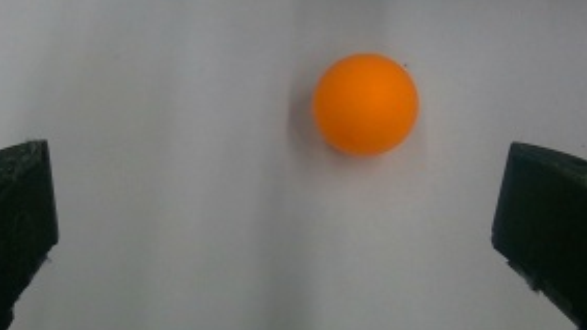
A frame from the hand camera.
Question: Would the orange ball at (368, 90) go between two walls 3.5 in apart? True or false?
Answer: true

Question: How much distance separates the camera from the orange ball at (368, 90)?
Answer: 16.4 cm, roughly.

